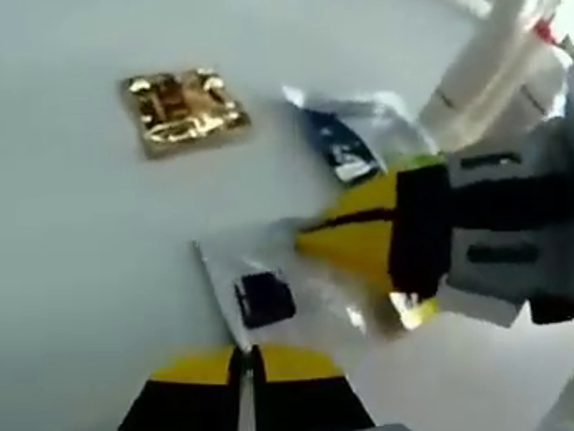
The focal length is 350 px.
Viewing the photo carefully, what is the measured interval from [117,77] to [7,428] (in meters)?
0.19

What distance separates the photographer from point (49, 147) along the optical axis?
0.461 ft

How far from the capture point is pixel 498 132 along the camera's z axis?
22.0 cm

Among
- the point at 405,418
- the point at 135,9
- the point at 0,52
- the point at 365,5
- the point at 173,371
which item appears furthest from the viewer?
the point at 365,5

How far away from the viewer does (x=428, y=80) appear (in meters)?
0.33

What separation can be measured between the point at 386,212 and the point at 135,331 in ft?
0.35

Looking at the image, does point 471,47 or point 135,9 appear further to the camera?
point 135,9

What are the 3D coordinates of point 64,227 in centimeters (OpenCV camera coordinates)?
(-9.2, 0.6, 12.5)

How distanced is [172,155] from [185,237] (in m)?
0.04

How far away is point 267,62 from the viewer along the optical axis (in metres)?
0.24

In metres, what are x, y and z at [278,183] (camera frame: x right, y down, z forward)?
(-0.004, -0.016, 0.178)

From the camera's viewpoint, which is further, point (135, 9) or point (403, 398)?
point (135, 9)

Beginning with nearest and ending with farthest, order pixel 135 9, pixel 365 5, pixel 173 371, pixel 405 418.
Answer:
pixel 173 371 < pixel 405 418 < pixel 135 9 < pixel 365 5

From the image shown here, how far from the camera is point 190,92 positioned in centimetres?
19.1

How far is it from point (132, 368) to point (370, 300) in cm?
10.8

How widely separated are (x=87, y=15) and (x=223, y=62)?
11.8cm

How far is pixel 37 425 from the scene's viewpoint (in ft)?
0.27

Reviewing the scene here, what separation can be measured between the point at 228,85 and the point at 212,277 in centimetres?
12.7

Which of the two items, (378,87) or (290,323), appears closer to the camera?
(290,323)

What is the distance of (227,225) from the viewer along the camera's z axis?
6.11 inches

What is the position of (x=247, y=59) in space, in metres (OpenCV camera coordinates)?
(-0.026, -0.110, 0.232)

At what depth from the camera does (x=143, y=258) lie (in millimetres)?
133

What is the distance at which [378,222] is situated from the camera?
135 millimetres
